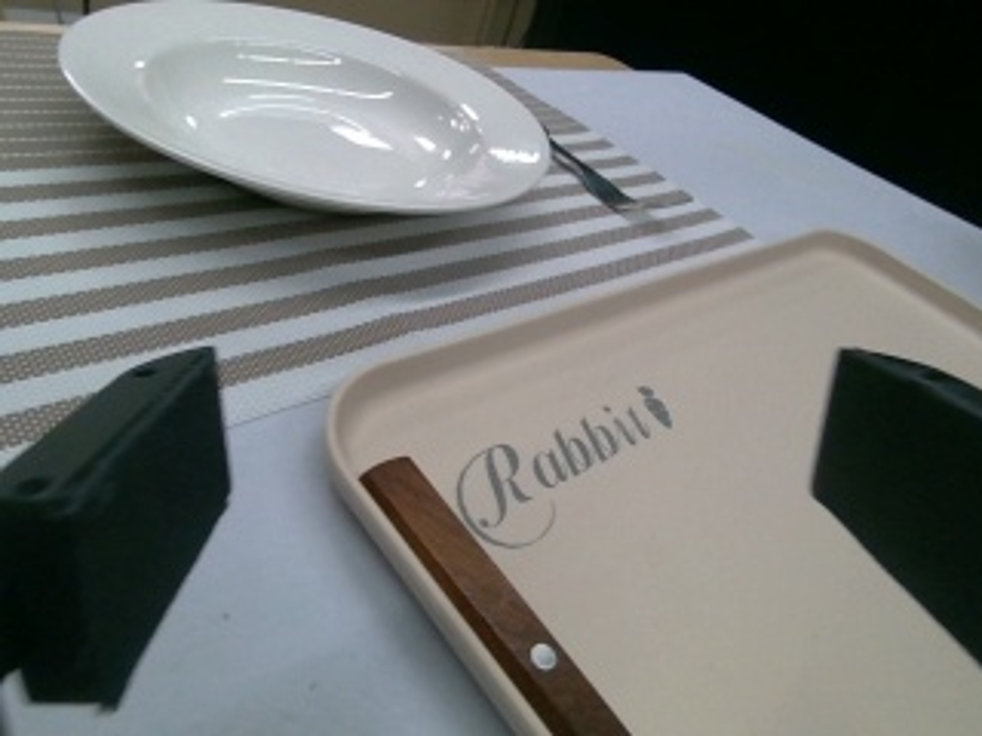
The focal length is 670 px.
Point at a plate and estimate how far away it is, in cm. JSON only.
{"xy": [286, 99], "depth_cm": 34.4}
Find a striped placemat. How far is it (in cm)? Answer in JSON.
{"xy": [29, 256], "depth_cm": 21.6}
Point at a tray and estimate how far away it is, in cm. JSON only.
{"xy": [738, 627], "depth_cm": 17.9}
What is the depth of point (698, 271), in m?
0.313
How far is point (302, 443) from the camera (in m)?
0.189
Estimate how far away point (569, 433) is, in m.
0.217
